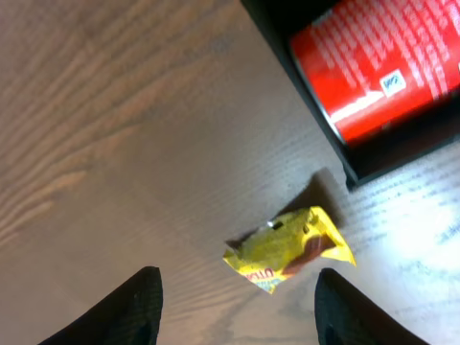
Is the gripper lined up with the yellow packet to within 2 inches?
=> Nope
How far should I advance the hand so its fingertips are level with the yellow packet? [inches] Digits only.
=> 4.6
